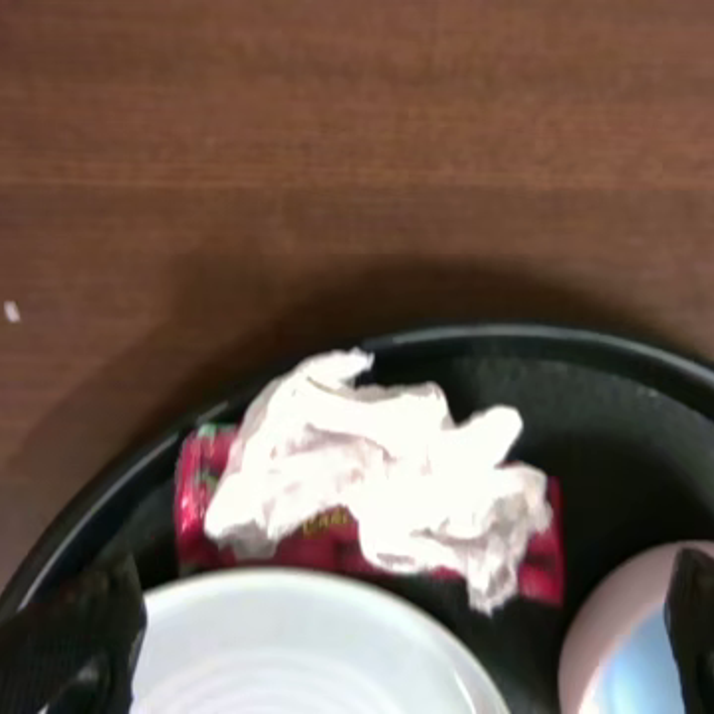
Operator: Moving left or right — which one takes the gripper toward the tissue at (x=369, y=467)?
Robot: left
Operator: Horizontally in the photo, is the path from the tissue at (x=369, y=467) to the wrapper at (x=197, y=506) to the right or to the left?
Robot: left
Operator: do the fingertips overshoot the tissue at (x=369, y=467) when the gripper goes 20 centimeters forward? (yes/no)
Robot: yes
